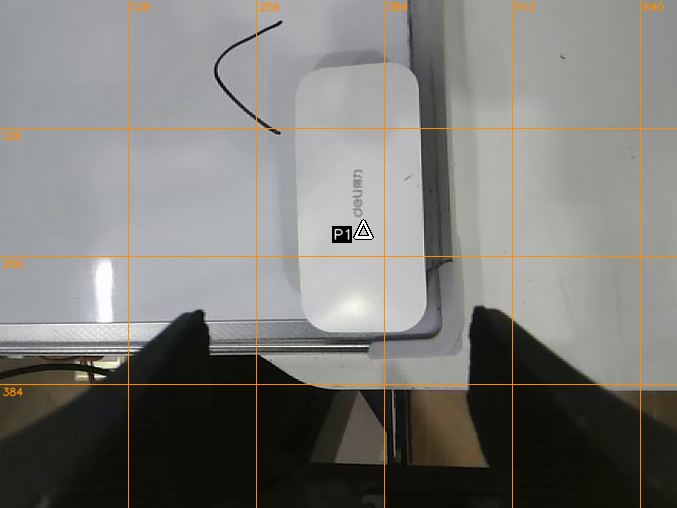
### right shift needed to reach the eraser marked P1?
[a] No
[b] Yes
[b] Yes

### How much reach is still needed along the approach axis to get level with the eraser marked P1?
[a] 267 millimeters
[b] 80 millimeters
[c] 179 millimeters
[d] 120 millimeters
[d] 120 millimeters

